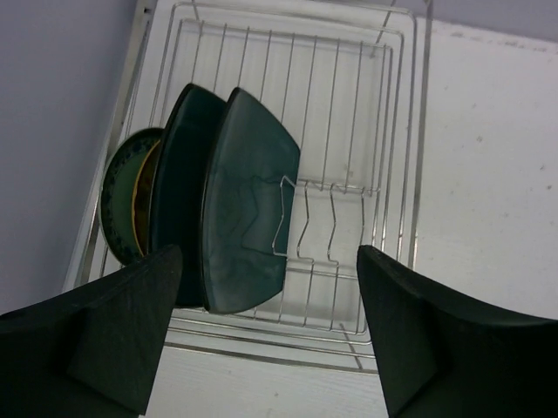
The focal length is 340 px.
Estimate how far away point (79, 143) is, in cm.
42.7
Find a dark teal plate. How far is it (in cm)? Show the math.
Location: (256, 151)
Edges: (234, 311), (261, 103)
Apparent span = sqrt((261 - 234)^2 + (311 - 103)^2) = 210 px
True span ≈ 18.1 cm
Distance from the camera = focal length * true span / apparent span = 340 * 18.1 / 210 = 29.3 cm
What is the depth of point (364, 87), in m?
0.453
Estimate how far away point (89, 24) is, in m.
0.401
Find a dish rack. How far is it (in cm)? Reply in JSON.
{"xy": [340, 70], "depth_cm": 45.6}
